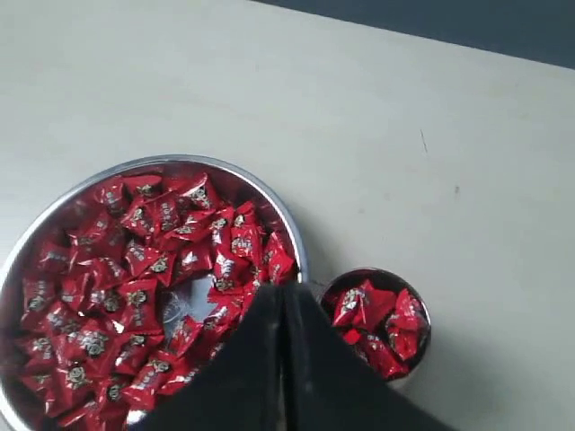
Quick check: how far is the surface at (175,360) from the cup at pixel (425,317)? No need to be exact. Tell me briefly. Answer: Just about 17 cm.
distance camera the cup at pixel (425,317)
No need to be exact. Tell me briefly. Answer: Depth: 25 cm.
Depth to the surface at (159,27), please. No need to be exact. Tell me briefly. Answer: The depth is 54 cm.
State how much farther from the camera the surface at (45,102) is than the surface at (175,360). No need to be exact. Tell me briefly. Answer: 17 cm farther.
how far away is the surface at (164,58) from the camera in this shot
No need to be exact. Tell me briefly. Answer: It's roughly 51 cm from the lens.
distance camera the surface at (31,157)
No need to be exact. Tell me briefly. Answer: 44 cm.
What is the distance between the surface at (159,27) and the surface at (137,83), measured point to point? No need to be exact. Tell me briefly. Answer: I get 9 cm.
